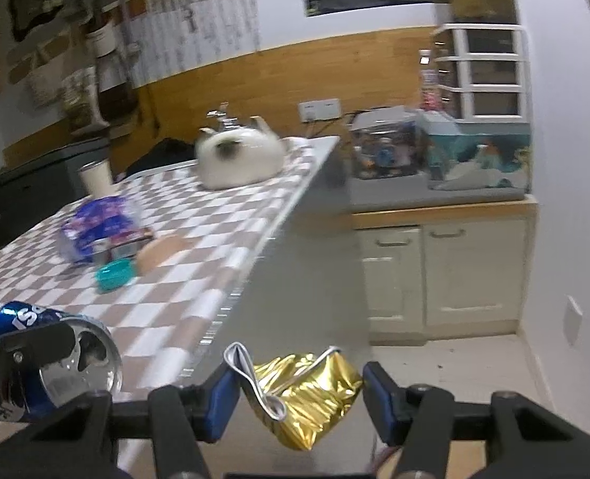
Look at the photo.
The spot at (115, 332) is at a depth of 12.9 in.
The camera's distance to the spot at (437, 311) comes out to 49.3 in.
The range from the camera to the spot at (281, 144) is 30.1 in.
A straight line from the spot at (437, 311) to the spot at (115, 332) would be 44.9 in long.
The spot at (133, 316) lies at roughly 13.7 in from the camera.
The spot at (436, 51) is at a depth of 44.5 in.
